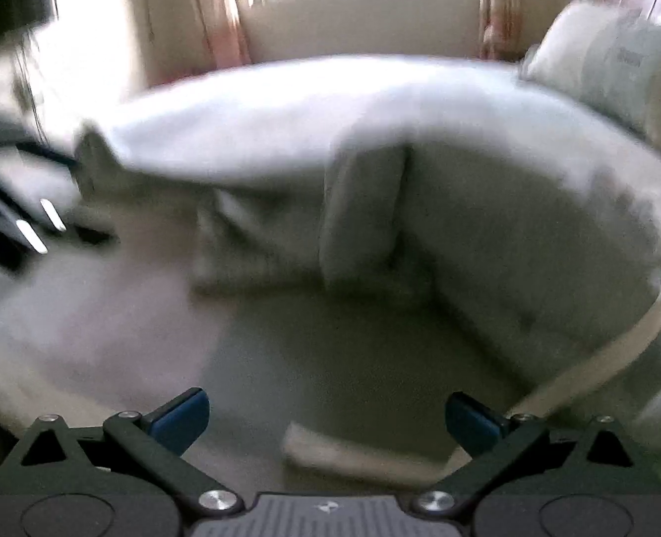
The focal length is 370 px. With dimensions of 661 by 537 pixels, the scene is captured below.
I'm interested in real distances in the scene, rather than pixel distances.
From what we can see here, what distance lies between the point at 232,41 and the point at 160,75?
0.588 m

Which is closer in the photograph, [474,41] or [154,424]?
[154,424]

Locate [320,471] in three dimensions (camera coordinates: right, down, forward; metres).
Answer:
(-0.005, 0.103, 0.170)

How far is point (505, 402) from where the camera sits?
18.7 cm

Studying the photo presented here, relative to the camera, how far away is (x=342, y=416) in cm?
19.3

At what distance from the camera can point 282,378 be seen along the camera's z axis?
0.217 metres

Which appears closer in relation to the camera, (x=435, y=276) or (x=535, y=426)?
(x=535, y=426)

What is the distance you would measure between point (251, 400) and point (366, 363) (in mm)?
73

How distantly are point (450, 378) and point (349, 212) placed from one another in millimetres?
115

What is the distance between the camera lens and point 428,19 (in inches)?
77.19

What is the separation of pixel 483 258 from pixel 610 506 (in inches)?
6.42

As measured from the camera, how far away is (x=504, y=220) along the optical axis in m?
0.179

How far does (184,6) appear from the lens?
211.1cm

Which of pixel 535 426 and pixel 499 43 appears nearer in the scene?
pixel 535 426

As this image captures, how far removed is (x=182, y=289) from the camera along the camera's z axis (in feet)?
0.971

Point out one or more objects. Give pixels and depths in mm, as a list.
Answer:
- sweatpants (489, 225): 185 mm
- drawstring (355, 455): 175 mm

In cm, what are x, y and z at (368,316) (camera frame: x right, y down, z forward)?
(2.5, 3.2, 25.0)

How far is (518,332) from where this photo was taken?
18.7cm
